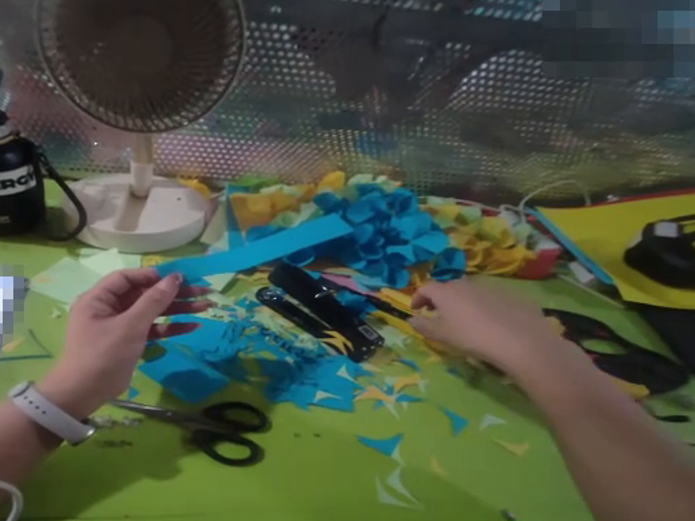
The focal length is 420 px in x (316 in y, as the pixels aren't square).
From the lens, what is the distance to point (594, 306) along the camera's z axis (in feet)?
2.122

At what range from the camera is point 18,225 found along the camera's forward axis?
0.414 meters

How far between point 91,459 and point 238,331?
0.693 feet

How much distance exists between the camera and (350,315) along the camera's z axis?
16.82 inches

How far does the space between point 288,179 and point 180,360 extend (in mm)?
452

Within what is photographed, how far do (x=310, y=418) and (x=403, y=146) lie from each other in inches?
27.44

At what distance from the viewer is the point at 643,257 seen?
28.31 inches

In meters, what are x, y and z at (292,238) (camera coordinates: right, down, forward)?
(-0.066, -0.038, 0.546)

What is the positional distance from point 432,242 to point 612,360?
9.55 inches

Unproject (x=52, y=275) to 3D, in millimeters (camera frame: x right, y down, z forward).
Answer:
(-309, 10, 390)

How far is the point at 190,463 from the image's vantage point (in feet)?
0.850

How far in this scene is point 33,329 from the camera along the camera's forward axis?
1.057 ft

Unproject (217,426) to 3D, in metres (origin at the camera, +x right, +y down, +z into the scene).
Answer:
(-0.092, 0.171, 0.296)

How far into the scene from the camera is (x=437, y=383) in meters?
0.436

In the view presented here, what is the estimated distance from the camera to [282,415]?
333mm

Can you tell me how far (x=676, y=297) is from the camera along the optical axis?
27.14 inches
